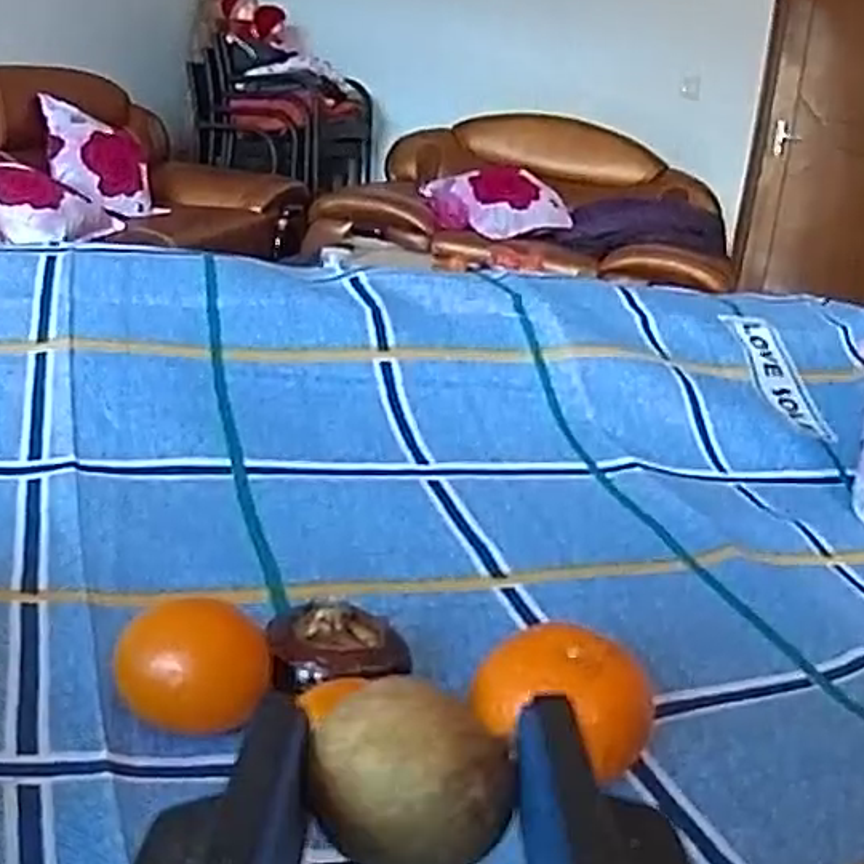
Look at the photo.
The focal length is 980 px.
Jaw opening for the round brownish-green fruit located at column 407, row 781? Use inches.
Around 1.0 inches.
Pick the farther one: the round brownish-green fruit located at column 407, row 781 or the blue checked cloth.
The blue checked cloth.
